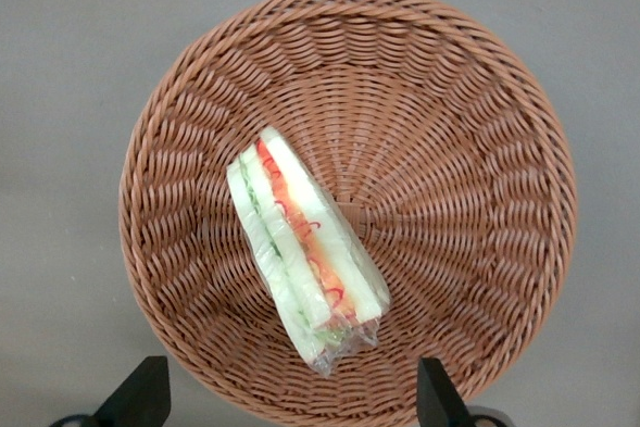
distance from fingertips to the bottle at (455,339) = No bottle in view
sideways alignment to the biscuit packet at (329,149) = Not found
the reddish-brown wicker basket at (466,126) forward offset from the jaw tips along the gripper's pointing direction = 150 millimetres
